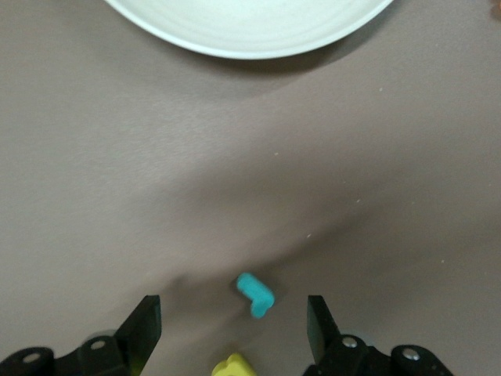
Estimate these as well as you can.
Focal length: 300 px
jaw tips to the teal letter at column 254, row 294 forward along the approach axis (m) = 0.016
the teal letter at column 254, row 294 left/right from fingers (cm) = 1.1 right
